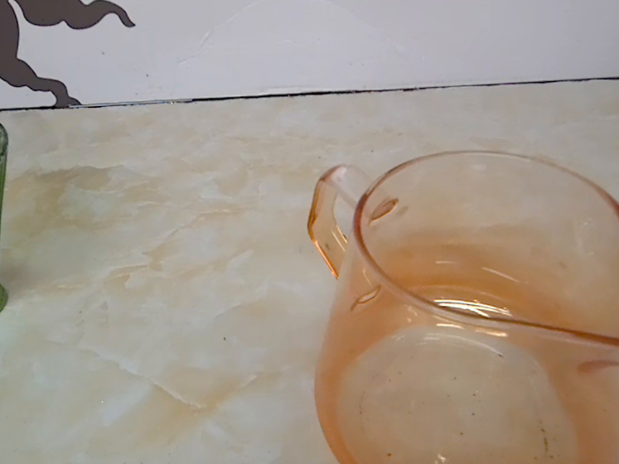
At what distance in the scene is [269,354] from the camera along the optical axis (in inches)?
9.70

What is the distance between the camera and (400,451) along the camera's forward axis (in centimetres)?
20.9

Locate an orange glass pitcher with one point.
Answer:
[479, 352]

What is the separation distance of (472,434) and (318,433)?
5.7 centimetres

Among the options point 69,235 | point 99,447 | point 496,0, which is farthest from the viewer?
point 496,0

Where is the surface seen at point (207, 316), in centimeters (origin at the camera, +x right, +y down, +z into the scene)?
(-5.1, 3.9, 26.5)

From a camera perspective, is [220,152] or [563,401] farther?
[220,152]

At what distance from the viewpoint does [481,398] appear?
8.87 inches

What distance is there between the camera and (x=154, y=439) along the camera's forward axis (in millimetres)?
214

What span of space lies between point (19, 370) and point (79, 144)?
20.5 centimetres

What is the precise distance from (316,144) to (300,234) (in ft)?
0.306

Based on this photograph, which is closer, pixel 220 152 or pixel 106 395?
pixel 106 395

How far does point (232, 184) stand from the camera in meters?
0.351

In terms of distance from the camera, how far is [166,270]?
11.47 inches

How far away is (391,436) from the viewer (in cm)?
21.3

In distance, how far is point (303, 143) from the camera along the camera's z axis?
38.5 centimetres

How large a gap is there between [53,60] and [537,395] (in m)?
0.454

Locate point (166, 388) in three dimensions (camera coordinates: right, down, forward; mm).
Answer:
(-63, 64, 234)
